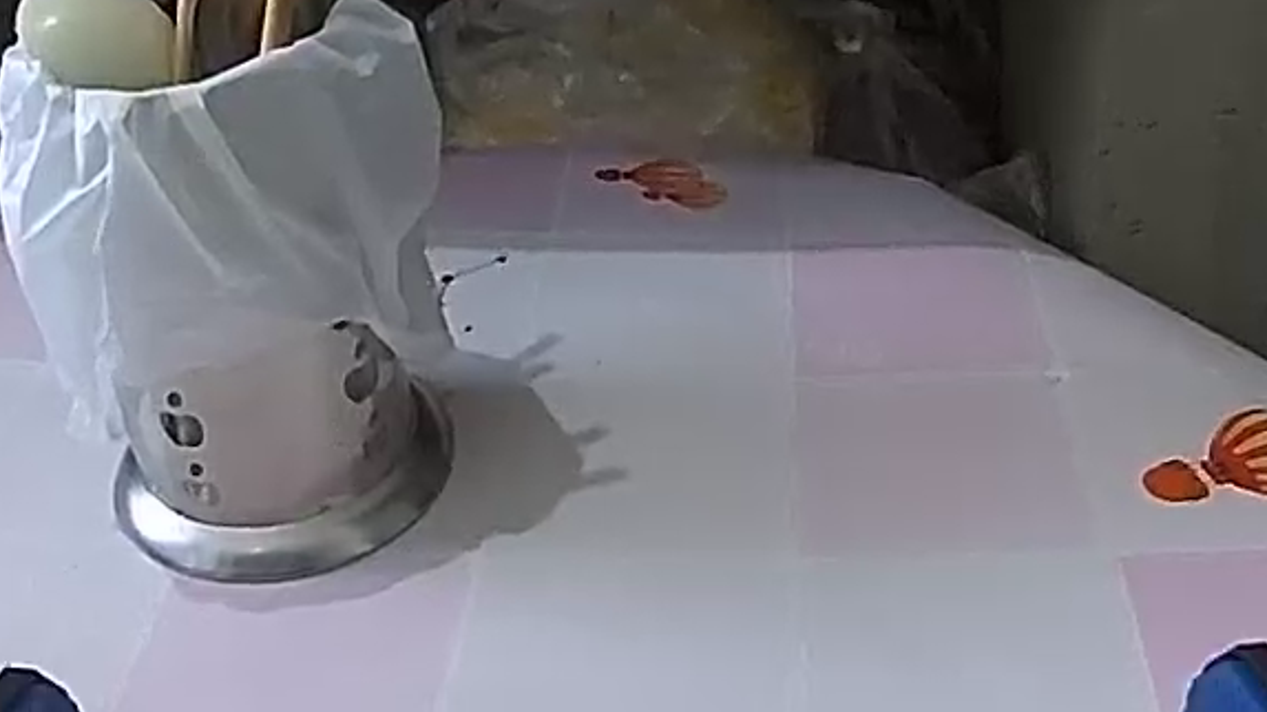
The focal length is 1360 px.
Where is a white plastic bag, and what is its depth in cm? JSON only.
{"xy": [177, 231], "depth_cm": 34.5}
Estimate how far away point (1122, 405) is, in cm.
46.6
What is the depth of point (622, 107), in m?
0.65
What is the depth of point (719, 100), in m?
0.65
